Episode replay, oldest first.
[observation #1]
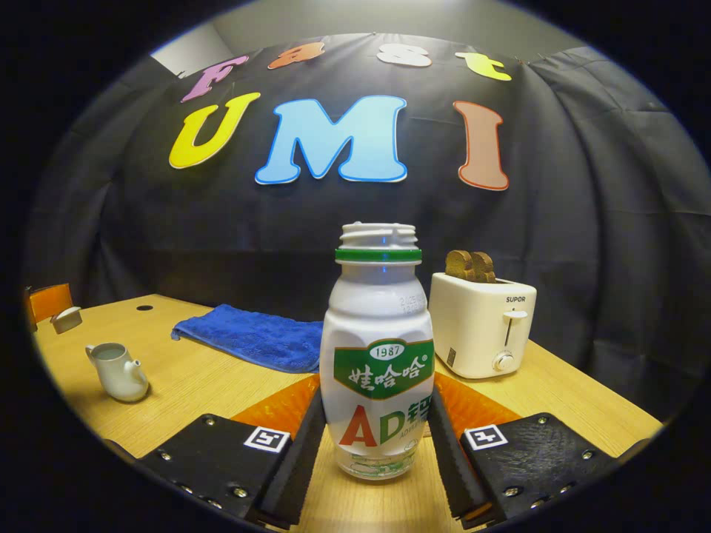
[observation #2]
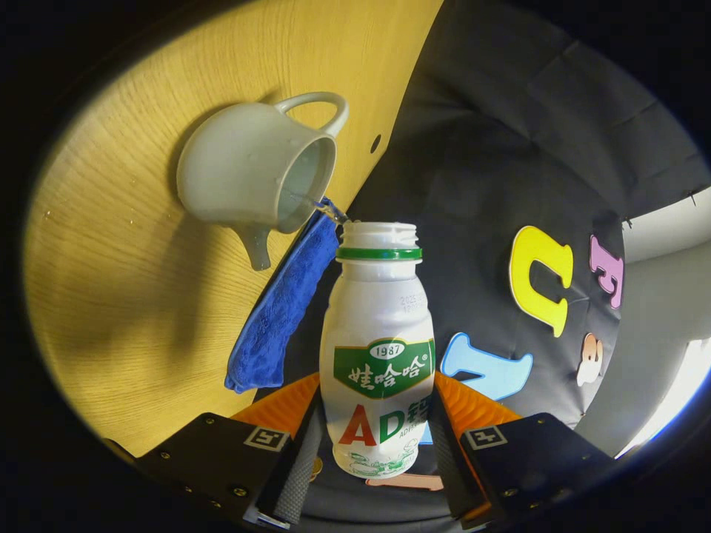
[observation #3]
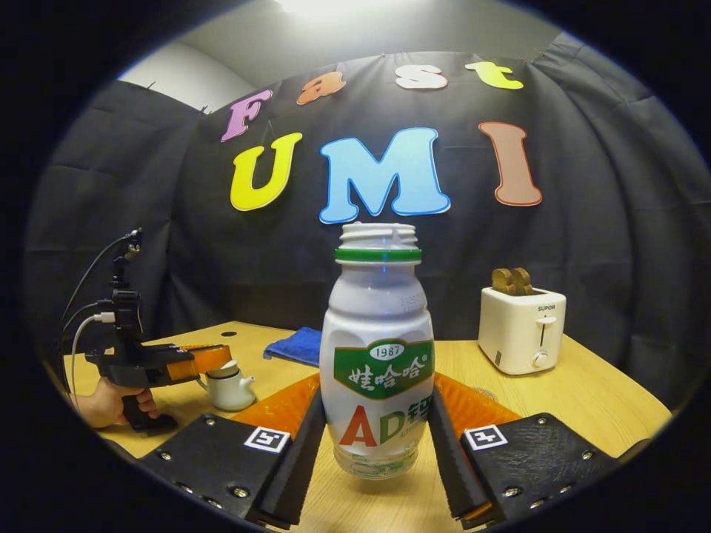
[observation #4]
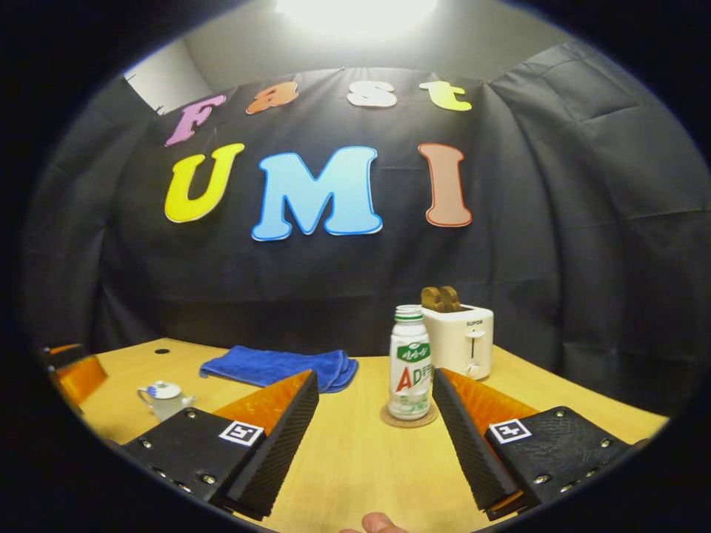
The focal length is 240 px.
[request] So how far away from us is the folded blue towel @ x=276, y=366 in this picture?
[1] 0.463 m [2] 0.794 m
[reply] [1] 0.463 m
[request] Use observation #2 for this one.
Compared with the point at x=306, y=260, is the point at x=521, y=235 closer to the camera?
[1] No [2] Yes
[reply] [1] No
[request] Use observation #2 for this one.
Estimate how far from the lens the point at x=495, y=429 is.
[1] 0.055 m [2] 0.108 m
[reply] [1] 0.055 m
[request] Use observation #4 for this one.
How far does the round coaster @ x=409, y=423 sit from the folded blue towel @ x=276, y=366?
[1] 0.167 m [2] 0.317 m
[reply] [2] 0.317 m
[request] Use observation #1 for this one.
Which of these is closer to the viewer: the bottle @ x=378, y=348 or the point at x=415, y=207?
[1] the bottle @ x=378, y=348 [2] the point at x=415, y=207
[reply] [1] the bottle @ x=378, y=348
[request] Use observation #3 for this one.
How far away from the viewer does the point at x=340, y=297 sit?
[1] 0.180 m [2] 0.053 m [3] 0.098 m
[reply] [3] 0.098 m
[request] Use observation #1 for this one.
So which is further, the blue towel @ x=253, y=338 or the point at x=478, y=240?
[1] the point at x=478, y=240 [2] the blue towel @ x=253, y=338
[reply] [1] the point at x=478, y=240
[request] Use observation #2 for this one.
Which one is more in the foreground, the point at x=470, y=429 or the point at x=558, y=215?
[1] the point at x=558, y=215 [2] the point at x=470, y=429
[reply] [2] the point at x=470, y=429
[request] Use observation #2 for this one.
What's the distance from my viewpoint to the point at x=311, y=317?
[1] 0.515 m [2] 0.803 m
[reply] [1] 0.515 m
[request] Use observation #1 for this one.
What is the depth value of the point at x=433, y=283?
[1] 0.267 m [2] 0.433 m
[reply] [2] 0.433 m
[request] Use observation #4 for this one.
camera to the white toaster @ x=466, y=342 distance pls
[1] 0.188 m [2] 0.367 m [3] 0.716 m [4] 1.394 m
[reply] [2] 0.367 m
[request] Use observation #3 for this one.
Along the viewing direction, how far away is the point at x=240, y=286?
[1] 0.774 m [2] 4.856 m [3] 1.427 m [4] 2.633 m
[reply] [1] 0.774 m
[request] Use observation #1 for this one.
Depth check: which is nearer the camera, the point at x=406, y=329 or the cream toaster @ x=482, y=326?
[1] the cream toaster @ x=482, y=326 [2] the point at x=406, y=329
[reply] [2] the point at x=406, y=329
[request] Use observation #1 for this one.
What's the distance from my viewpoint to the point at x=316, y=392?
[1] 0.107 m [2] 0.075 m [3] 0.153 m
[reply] [1] 0.107 m
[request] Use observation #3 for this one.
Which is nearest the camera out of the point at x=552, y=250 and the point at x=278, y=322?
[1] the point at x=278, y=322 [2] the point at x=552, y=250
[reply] [2] the point at x=552, y=250
